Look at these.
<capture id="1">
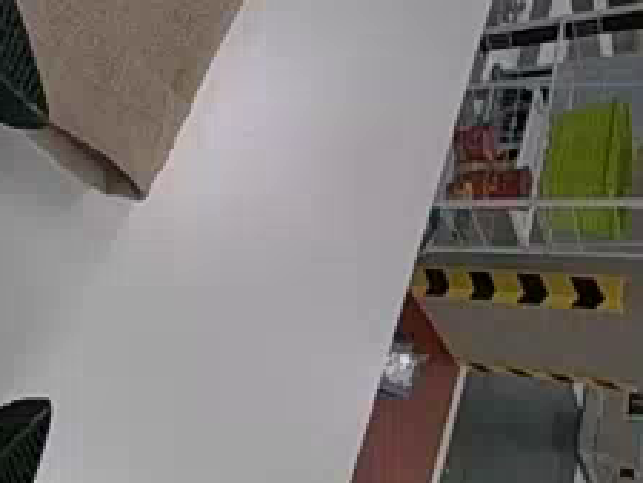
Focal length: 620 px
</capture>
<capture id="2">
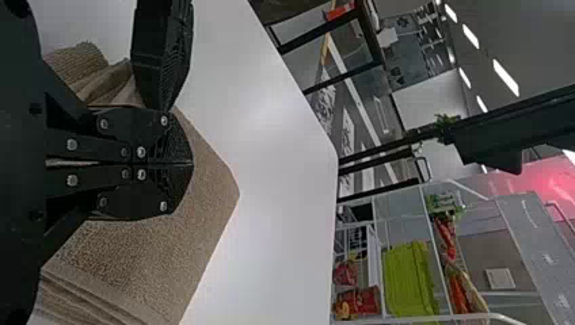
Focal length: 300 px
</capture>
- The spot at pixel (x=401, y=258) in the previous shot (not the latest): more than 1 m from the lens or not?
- no
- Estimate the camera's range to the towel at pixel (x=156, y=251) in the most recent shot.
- 0.234 m
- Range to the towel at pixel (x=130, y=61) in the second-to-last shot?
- 0.294 m
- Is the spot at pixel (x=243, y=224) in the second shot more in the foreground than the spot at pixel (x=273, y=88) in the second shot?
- yes
